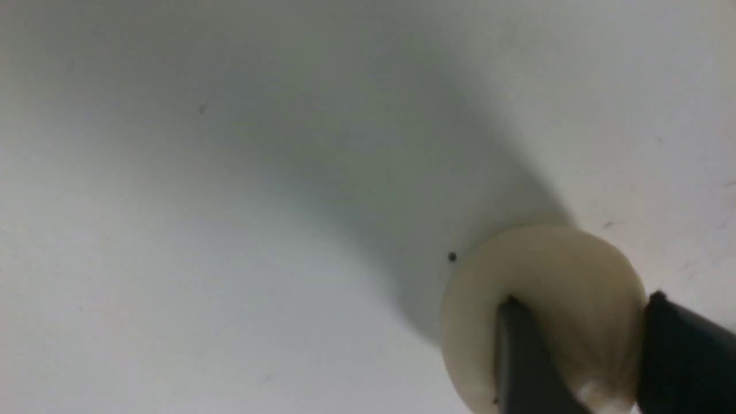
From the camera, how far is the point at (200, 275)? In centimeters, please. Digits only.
14.5
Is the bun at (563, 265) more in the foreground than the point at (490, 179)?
yes
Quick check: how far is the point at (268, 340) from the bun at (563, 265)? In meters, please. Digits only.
0.084
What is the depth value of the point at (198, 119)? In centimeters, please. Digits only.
13.5
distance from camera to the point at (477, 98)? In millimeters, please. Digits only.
137
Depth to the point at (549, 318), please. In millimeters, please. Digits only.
114
